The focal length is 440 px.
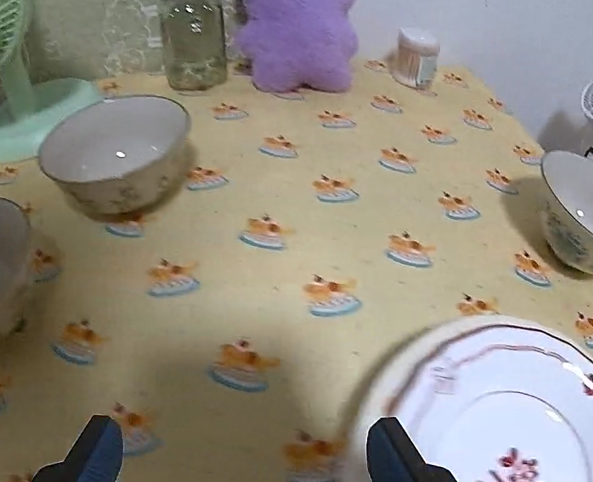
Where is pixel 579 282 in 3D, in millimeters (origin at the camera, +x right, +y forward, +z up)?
(261, 339, -26)

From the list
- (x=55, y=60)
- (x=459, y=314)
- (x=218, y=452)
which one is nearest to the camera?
(x=218, y=452)

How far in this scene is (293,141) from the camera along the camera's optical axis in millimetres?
436

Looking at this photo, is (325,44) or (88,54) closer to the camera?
(325,44)

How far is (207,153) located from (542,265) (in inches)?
12.98

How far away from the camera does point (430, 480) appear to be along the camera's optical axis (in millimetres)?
79

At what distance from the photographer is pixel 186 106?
1.573 ft

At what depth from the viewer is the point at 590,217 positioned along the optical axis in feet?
1.16

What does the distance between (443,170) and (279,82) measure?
214mm

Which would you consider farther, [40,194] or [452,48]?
[452,48]

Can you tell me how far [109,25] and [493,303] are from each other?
553 millimetres

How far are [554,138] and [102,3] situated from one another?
822 millimetres

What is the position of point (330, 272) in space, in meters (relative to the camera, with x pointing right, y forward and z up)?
(0.025, 0.323, -0.023)

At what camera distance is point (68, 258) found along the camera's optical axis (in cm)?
32.0

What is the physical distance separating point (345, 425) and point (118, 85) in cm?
49.6

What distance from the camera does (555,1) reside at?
0.55m

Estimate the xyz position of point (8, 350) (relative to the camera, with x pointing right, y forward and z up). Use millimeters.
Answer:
(-208, 258, -74)

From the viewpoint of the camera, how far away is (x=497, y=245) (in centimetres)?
35.7

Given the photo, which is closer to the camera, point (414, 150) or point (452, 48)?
point (414, 150)

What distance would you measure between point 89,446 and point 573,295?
382 millimetres

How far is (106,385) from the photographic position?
0.818 feet

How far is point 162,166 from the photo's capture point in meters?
0.31

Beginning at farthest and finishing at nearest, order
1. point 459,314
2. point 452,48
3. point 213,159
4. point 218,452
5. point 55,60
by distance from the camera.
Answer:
point 452,48 → point 55,60 → point 213,159 → point 459,314 → point 218,452
